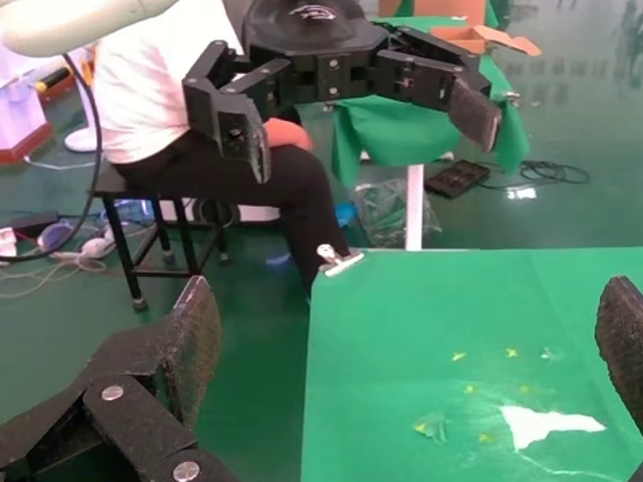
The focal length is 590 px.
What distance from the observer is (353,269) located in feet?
2.879

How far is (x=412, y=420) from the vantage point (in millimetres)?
632

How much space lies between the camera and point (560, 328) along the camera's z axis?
73.5cm

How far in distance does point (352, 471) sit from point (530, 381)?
0.780ft

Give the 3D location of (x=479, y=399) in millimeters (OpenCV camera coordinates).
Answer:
(181, 180, 649)

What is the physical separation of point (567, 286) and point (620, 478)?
1.032ft

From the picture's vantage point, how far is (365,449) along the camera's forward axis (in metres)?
0.605

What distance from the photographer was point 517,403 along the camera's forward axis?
2.097ft

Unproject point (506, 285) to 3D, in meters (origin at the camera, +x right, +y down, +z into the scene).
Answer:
(0.265, 0.063, 0.817)

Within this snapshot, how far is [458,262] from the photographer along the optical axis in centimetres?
87.2

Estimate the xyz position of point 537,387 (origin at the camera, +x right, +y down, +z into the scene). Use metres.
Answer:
(0.251, 0.170, 0.657)

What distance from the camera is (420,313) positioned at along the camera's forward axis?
78.2cm

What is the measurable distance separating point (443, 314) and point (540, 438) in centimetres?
21.9

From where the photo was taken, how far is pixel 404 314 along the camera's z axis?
2.562 ft

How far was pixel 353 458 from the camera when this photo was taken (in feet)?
1.955
